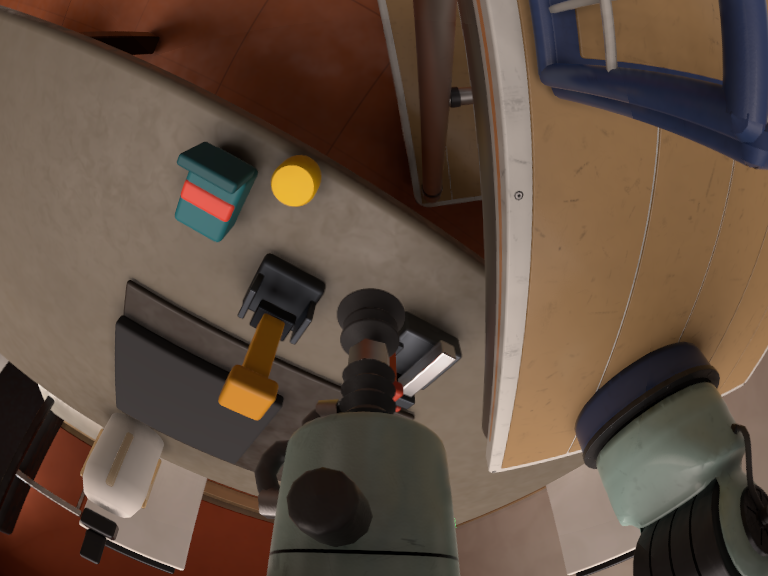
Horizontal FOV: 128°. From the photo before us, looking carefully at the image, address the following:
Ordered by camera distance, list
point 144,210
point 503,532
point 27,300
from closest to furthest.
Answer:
point 144,210 → point 27,300 → point 503,532

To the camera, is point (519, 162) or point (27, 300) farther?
point (27, 300)

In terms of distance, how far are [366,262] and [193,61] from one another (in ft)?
3.377

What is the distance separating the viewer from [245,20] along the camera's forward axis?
0.789 m

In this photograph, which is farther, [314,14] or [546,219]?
[314,14]

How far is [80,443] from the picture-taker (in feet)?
6.831

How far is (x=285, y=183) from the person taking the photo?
1.159 feet

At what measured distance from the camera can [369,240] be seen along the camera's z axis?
0.440m

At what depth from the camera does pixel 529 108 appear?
5.56 inches

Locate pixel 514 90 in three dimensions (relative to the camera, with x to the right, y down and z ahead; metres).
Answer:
(0.062, -0.094, 0.137)

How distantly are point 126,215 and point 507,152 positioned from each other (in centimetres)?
51.4

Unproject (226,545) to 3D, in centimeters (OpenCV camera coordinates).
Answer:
(-148.5, 242.9, 234.7)

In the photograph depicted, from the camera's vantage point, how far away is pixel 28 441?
3.807 feet

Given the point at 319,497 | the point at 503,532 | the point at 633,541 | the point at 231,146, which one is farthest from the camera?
the point at 503,532

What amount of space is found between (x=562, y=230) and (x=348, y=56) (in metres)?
1.004

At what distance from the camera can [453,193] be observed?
101.3 cm

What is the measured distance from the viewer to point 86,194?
378 mm

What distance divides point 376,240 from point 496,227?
0.823 feet

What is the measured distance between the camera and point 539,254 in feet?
0.615

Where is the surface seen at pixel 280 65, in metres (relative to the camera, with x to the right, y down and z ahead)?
(-0.327, -0.704, 0.891)

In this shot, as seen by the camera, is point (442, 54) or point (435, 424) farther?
point (435, 424)

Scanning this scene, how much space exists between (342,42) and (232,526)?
3741mm

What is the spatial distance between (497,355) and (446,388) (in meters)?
0.387
